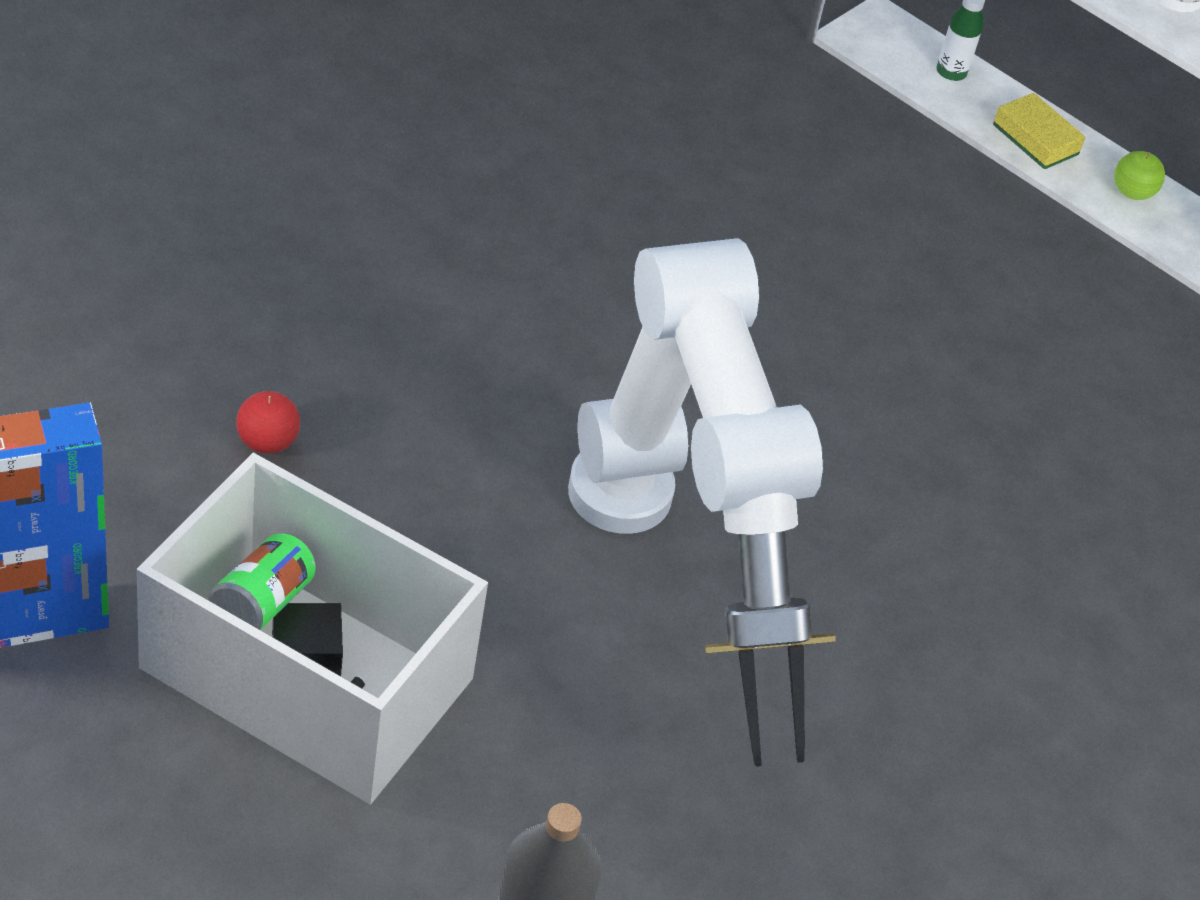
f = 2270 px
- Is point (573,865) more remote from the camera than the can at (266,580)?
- no
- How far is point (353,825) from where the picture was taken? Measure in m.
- 2.34 meters
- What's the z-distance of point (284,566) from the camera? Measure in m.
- 2.41 meters
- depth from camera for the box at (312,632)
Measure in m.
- 2.43 meters
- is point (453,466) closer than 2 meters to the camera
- no
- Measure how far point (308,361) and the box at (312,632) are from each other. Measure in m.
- 0.46 meters
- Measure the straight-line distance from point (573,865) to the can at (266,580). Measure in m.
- 0.53 meters
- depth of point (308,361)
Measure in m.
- 2.78 meters
